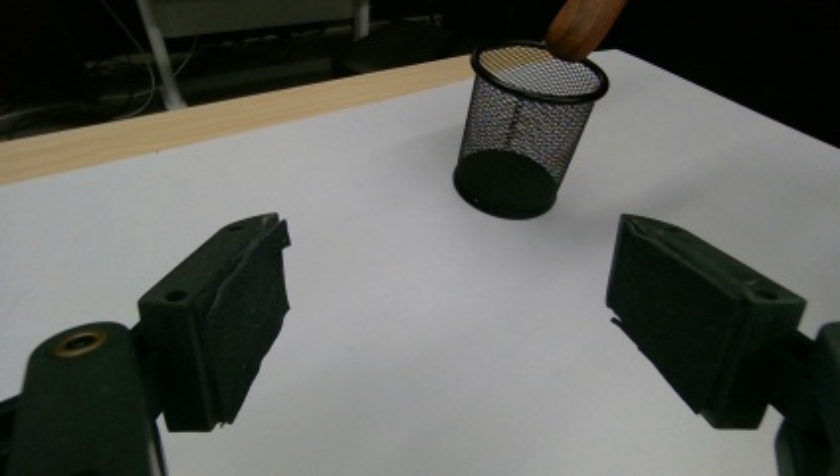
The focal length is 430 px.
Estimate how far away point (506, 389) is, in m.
0.22
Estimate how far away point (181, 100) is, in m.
1.48
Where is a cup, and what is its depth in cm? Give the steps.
Pixel: (514, 171)
Edges: (466, 122), (579, 139)
Size in the image = √((579 - 466)² + (139 - 122)²) = 114 px
True size ≈ 7.6 cm
Depth = focal length · true size / size in the image = 430 · 7.6 / 114 = 28.7 cm
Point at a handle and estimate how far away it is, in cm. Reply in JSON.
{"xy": [585, 18], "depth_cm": 23.7}
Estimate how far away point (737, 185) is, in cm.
38.5
